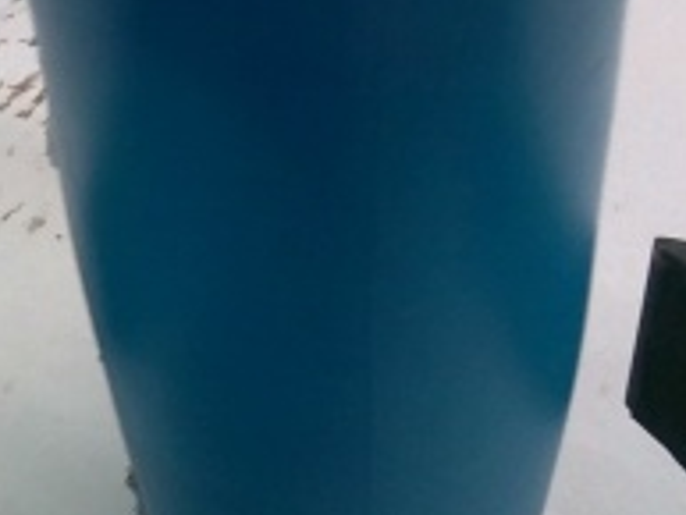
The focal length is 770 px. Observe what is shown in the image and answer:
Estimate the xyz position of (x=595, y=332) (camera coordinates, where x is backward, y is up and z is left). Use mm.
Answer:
(-185, -17, -56)

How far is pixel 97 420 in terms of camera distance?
16.3 cm

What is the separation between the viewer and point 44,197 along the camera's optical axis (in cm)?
21.7

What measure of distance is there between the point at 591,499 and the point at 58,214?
15.0cm

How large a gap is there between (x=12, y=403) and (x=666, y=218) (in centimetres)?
16.9

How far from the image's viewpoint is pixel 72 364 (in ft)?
0.570

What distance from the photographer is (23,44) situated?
28.5cm

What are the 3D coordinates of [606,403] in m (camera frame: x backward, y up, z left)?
(-0.171, -0.030, -0.053)

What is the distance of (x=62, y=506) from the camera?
0.148 meters

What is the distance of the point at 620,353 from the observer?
0.591ft

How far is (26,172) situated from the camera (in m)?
0.225

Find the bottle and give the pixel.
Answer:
[335,211]

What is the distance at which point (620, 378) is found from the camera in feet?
0.575
